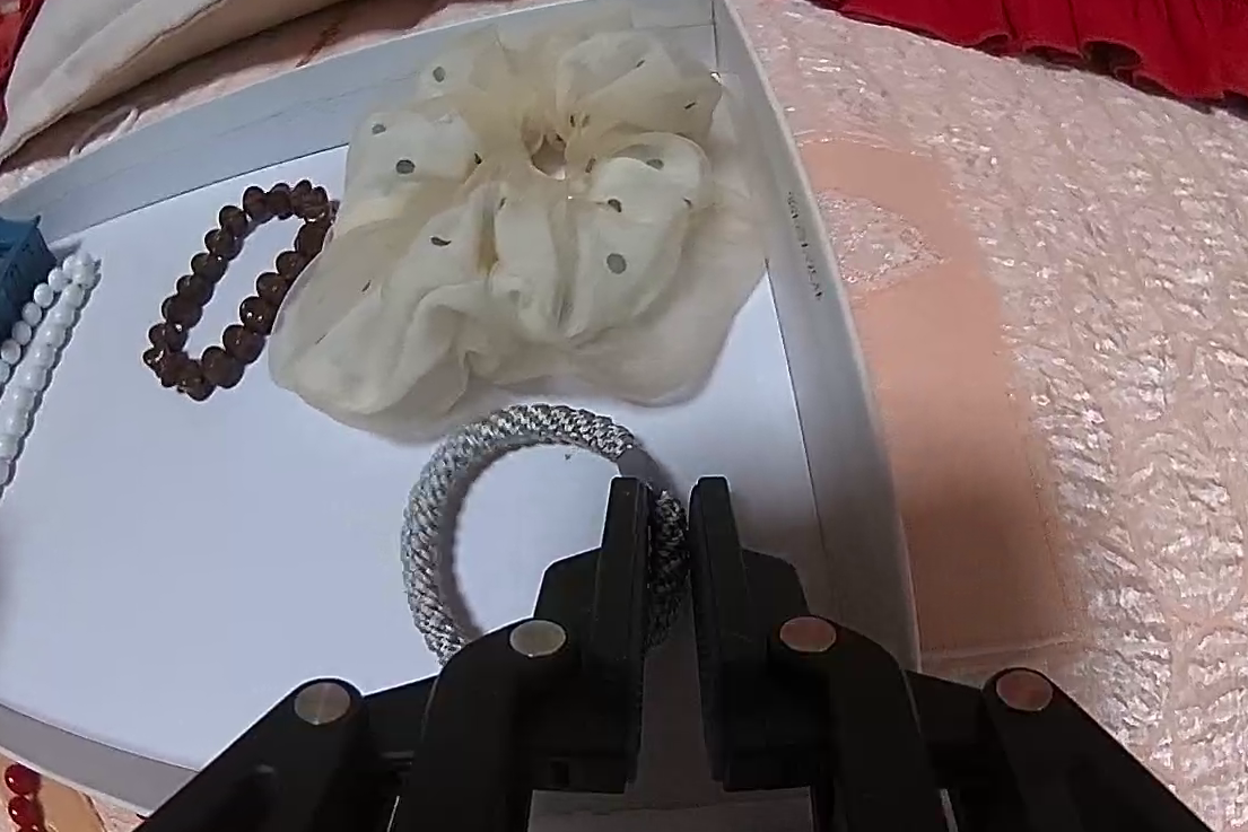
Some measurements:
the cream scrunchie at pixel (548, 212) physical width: 10.2 cm
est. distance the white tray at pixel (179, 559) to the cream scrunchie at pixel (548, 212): 12.8 cm
